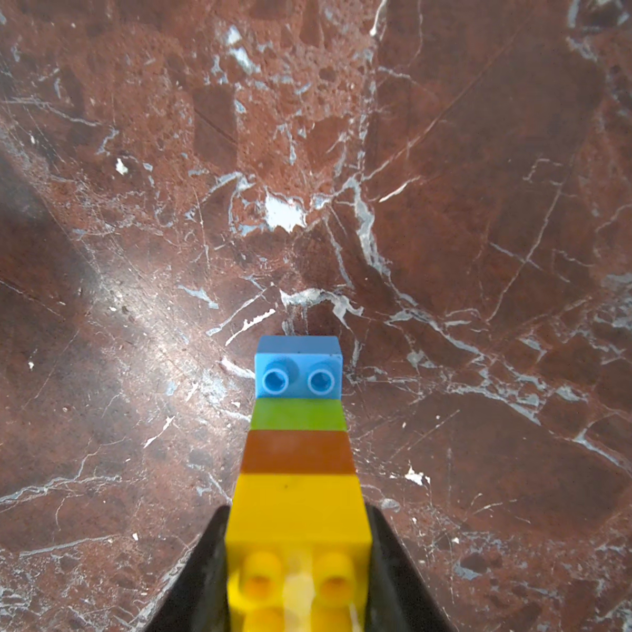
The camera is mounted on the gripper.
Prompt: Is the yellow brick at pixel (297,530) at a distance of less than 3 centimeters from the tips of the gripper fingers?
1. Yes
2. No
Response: 1. Yes

